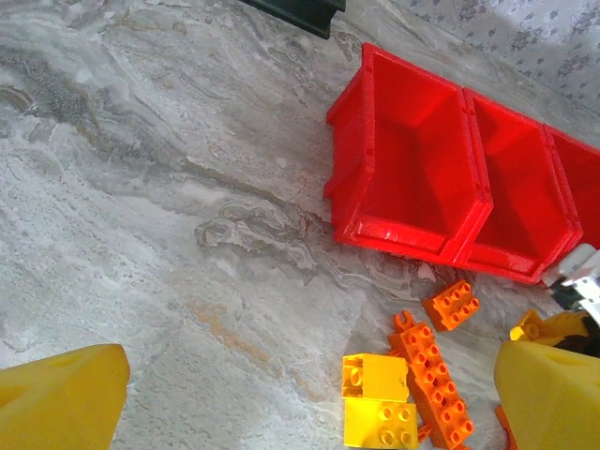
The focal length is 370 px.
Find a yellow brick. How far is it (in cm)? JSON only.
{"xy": [376, 377], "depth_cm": 26.9}
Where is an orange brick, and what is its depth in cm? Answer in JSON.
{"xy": [453, 305], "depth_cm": 34.3}
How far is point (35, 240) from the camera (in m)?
0.24
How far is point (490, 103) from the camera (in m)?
0.39
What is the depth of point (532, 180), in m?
0.41
